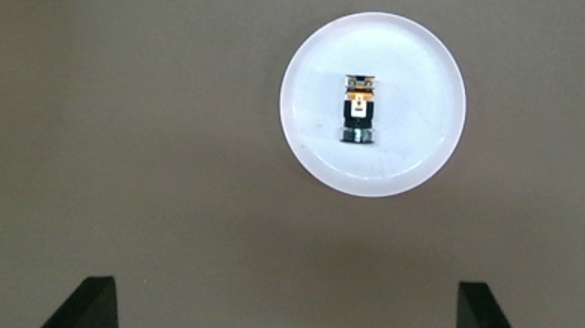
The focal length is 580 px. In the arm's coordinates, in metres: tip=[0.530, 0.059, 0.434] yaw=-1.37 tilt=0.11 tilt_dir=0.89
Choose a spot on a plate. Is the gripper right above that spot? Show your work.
Plate: pixel (419, 83)
Going straight down, the gripper lands at: (344, 128)
Error right in the picture ≈ 0.076 m
Error up in the picture ≈ 0.046 m
Picture right, in the arm's axes = (cos(yaw), sin(yaw)) = (cos(-1.37), sin(-1.37)) = (0.199, -0.980)
Picture up, in the arm's axes = (-sin(yaw), cos(yaw)) = (0.980, 0.199)
Move = error right × picture right + error up × picture up = 0.076 × (0.199, -0.980) + 0.046 × (0.980, 0.199) = (0.060, -0.065) m
Target = tip + move = (0.530, 0.059) + (0.060, -0.065) = (0.590, -0.006) m
Length of the move = √(0.060² + (-0.065)²) = 0.088 m
Lined up (within 0.02 m)? 0.088 ≥ 0.02, so no
